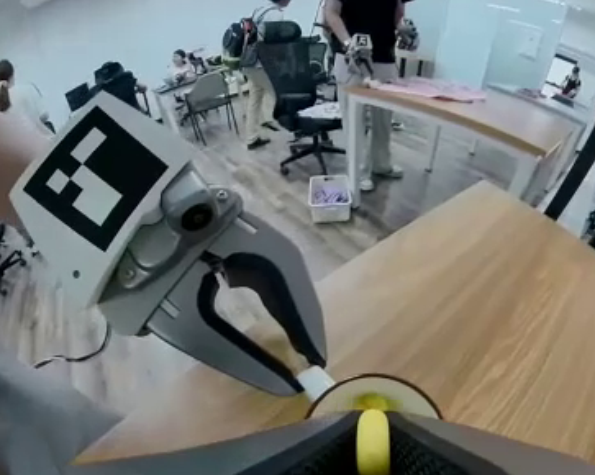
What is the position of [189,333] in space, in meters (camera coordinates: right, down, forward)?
(-0.064, 0.052, 0.138)

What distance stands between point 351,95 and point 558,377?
4.601ft

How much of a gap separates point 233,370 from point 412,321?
18.6 centimetres

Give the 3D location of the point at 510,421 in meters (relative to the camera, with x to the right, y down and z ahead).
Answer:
(0.185, 0.166, 0.128)

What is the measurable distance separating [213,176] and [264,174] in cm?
54.6

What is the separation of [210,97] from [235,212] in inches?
131.64

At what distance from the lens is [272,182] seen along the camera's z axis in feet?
7.24

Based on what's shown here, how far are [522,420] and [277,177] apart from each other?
2.27 metres

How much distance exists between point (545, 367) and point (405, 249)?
0.23 meters

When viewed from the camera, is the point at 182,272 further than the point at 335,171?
No

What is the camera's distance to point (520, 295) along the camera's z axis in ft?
0.73

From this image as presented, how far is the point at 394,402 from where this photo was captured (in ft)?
0.36

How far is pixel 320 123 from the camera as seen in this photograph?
1.83 metres

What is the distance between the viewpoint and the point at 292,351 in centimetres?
23.9

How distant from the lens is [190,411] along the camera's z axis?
0.21 metres

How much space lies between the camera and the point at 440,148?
243.9 centimetres

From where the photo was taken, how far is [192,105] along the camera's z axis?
285.4 centimetres

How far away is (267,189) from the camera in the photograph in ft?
7.01

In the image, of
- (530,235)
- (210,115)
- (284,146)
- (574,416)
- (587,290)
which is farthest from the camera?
(210,115)

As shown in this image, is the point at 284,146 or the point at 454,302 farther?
the point at 284,146

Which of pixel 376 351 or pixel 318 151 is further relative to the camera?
pixel 318 151

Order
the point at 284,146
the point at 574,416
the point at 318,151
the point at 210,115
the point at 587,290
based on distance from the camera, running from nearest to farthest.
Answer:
the point at 574,416 → the point at 587,290 → the point at 318,151 → the point at 284,146 → the point at 210,115

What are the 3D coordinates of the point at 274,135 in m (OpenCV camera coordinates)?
(-0.310, -1.241, 3.091)
